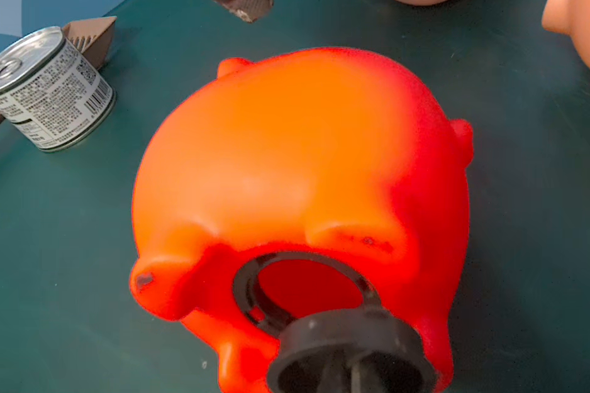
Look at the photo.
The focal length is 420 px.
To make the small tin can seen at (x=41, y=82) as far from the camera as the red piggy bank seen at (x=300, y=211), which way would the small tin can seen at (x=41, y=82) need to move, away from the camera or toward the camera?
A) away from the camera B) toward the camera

B

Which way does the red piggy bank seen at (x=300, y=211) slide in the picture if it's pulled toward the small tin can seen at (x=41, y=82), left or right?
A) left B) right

A

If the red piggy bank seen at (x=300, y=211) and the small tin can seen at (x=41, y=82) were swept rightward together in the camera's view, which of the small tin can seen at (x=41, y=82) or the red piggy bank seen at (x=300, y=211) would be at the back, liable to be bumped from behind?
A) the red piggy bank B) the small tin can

B

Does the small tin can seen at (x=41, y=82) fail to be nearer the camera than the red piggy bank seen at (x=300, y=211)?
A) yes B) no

A

